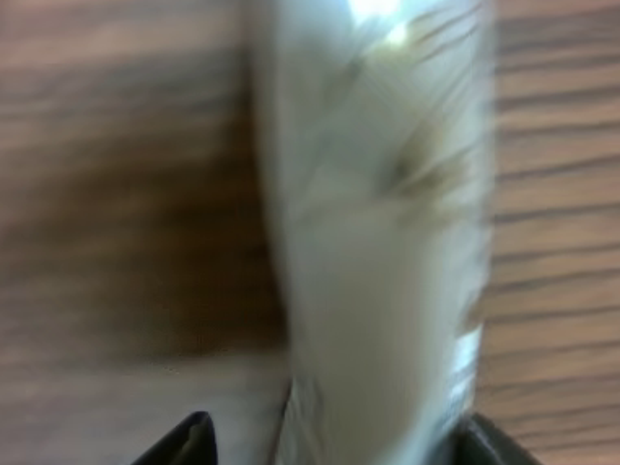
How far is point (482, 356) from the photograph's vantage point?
124 mm

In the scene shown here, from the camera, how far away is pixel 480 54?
117mm

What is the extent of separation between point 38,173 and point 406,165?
2.98 inches

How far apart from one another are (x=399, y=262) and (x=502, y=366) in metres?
0.042

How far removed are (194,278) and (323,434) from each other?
4.4cm

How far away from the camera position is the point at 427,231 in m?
0.108

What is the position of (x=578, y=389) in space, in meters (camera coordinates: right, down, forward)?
(0.067, 0.039, 0.127)

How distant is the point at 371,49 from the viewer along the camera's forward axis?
101mm

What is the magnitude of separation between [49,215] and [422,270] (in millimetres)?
79

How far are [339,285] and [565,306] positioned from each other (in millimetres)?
58

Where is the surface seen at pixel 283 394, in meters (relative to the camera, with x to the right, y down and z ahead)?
(-0.006, 0.037, 0.121)

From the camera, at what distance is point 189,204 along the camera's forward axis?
0.377ft

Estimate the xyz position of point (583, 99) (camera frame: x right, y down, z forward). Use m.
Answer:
(0.063, -0.031, 0.120)

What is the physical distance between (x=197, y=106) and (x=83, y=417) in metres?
0.073

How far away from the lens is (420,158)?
4.14 inches

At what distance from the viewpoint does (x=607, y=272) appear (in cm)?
12.4

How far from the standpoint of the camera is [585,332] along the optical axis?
4.93 inches

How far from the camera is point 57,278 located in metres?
0.114
